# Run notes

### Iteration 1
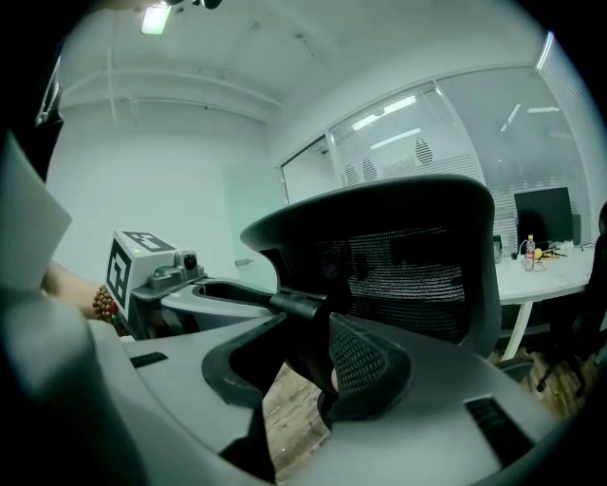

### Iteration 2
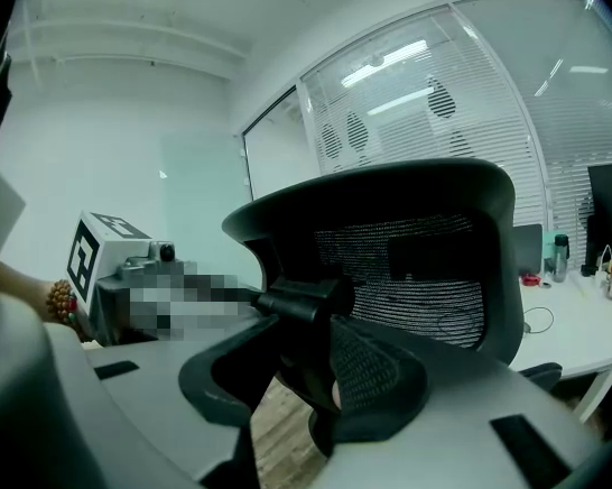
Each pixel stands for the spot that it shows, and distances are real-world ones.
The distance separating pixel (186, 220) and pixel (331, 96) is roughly 1.7 meters.
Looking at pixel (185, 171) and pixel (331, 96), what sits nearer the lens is pixel (331, 96).
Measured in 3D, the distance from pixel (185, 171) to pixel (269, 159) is 0.9 meters.
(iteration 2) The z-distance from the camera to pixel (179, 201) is 1.4 meters.
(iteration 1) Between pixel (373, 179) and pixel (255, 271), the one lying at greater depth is pixel (255, 271).
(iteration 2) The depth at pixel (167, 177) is 1.3 meters.
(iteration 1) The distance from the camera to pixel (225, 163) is 1.7 meters.
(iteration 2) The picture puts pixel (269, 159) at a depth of 1.5 meters.
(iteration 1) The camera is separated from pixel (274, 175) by 2.1 meters.
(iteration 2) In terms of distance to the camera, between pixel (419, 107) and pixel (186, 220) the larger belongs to pixel (186, 220).
